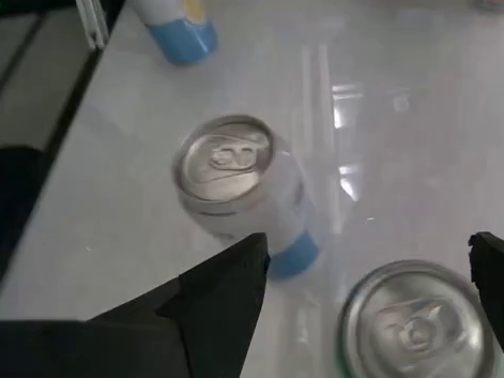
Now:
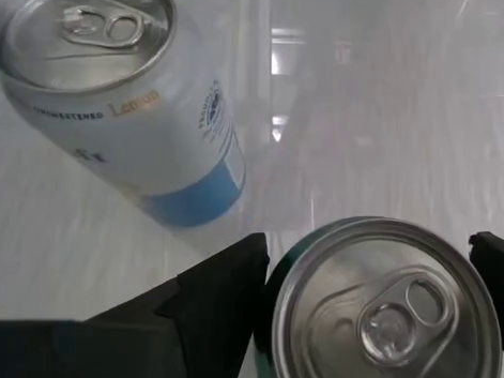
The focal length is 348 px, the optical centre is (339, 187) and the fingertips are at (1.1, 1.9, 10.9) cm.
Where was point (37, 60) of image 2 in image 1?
[200, 183]
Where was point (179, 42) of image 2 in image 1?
[278, 161]
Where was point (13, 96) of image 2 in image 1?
[186, 205]
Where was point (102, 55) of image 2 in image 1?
[234, 175]
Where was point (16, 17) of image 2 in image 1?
[186, 157]
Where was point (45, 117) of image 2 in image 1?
[202, 215]
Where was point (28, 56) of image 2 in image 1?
[195, 181]
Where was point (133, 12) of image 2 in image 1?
[249, 144]
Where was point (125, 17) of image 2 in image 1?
[245, 149]
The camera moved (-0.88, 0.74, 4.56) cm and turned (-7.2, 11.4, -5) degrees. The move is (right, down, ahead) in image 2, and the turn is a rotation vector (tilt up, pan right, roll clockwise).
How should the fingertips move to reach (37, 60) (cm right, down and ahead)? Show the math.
Same point in image 1: (200, 183)
Lens distortion: small
With the camera's turn undone = (200, 183) rotated by (7.2, -11.4, 5) degrees = (112, 119)
Disparity in x = 112 - 37 = 75 px
Pixels from centre = 112 - 339 = -227 px
Depth = (focal length * move right - pixels from centre * move ahead) / disparity = (348 * (-0.88) - (-227) * 4.56) / 75 = (-306.24 - (-1035.12)) / 75 = 728.88 / 75 = 9.7 cm
Right of the camera = (x - centre x) * depth / focal length = (37 - 339) * 9.7 / 348 = -8.4 cm
Down from the camera = (y - centre y) * depth / focal length = (60 - 187) * 9.7 / 348 = -3.5 cm
From the fingertips = (right, down, depth) - fingertips = (-8.4, -3.5, 9.7) - (1.1, 1.9, 10.9) = (-9.5, -5.4, -1.2) cm
Between the fingers? no
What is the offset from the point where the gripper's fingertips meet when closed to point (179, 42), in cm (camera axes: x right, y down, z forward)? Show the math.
Same point in image 1: (278, 161)
Lens distortion: small
With the camera's turn undone = (278, 161) rotated by (7.2, -11.4, 5) degrees = (206, 105)
Disparity in y = 105 - 42 = 63 px
Pixels from centre = 105 - 187 = -82 px
Depth = (focal length * move down - pixels from centre * move ahead) / disparity = (348 * 0.74 - (-82) * 4.56) / 63 = (257.52 - (-373.92)) / 63 = 631.44 / 63 = 10.0 cm
Right of the camera = (x - centre x) * depth / focal length = (179 - 339) * 10.0 / 348 = -4.6 cm
Down from the camera = (y - centre y) * depth / focal length = (42 - 187) * 10.0 / 348 = -4.2 cm
From the fingertips = (right, down, depth) - fingertips = (-4.6, -4.2, 10.0) - (1.1, 1.9, 10.9) = (-5.7, -6.1, -0.9) cm
Between the fingers? no
